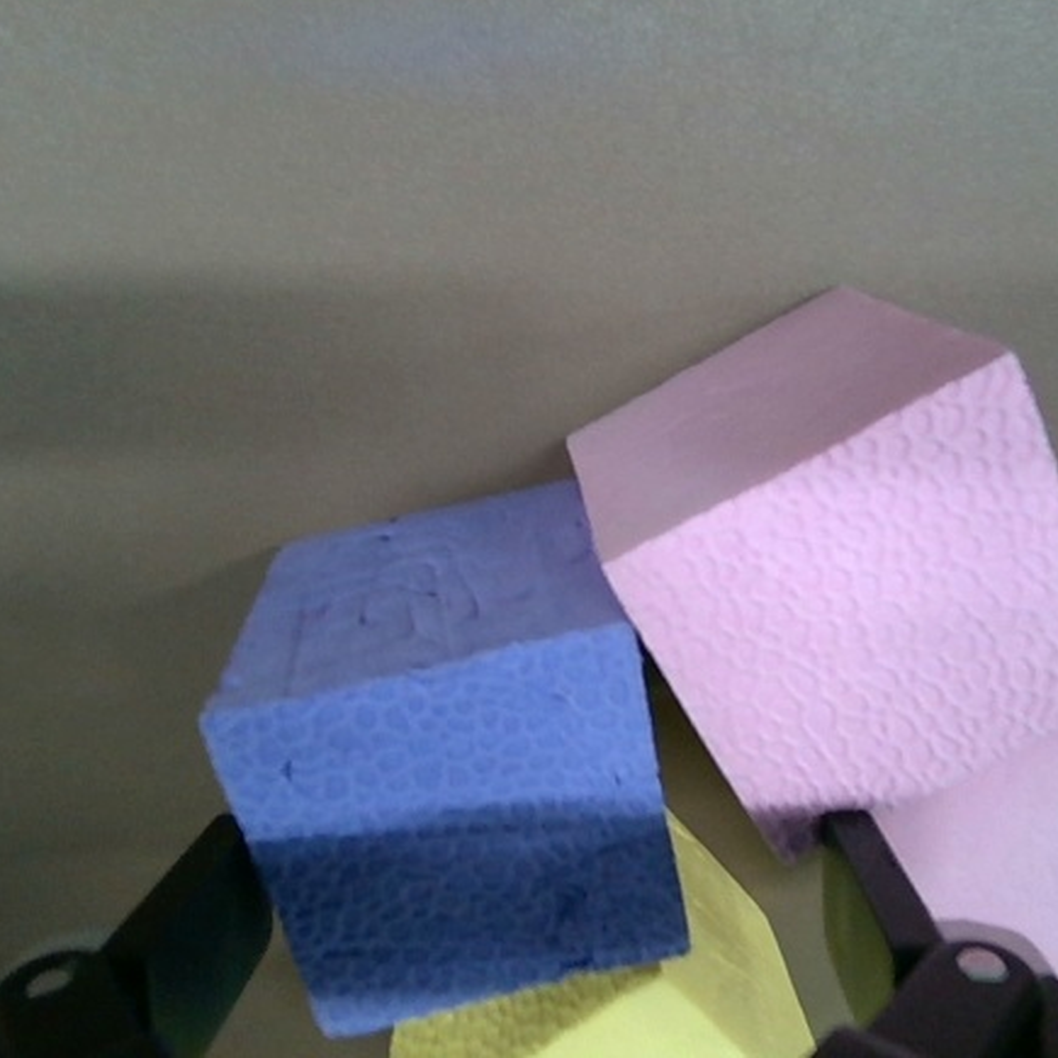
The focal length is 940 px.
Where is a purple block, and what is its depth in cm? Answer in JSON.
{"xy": [448, 745], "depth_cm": 12.7}
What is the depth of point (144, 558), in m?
0.175
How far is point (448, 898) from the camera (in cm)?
13.4
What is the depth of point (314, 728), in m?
0.124
